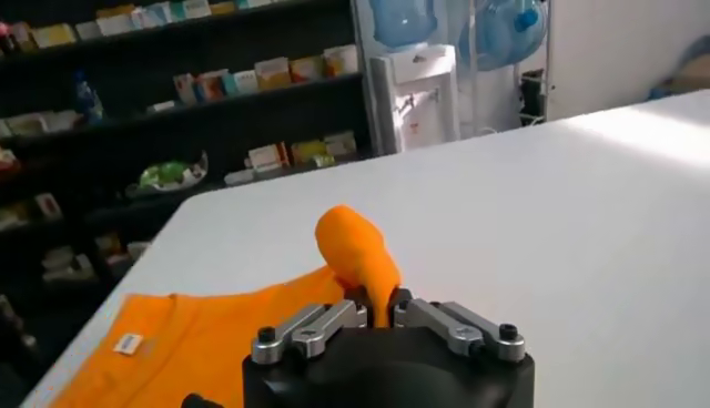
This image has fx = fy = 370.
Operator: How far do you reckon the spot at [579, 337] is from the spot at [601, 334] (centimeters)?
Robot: 1.4
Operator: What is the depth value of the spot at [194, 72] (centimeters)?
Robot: 170.2
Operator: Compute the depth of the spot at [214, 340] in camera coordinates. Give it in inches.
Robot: 11.6
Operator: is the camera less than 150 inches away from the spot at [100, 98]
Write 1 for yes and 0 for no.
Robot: 1
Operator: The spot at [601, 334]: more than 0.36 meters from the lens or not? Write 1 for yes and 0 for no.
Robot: 0
